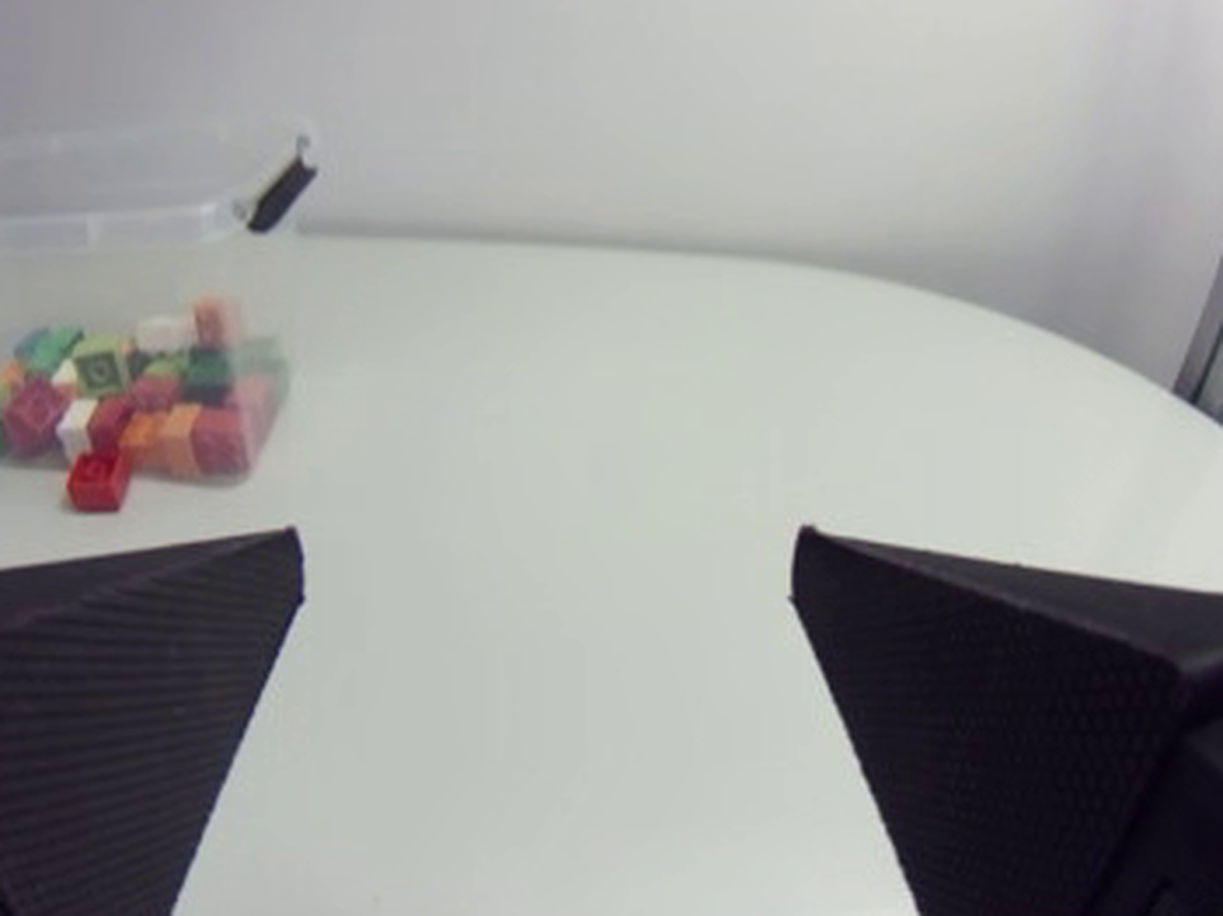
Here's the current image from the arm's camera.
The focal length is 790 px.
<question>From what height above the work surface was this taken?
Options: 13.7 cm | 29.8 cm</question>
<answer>29.8 cm</answer>
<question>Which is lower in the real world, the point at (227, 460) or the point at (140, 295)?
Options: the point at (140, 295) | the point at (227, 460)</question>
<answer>the point at (227, 460)</answer>
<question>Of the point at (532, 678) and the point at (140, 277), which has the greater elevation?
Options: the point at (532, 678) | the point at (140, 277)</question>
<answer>the point at (140, 277)</answer>
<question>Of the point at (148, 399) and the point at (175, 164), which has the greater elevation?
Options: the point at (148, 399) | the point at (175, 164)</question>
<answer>the point at (175, 164)</answer>
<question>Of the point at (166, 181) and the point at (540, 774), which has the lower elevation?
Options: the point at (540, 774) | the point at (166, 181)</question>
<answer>the point at (540, 774)</answer>
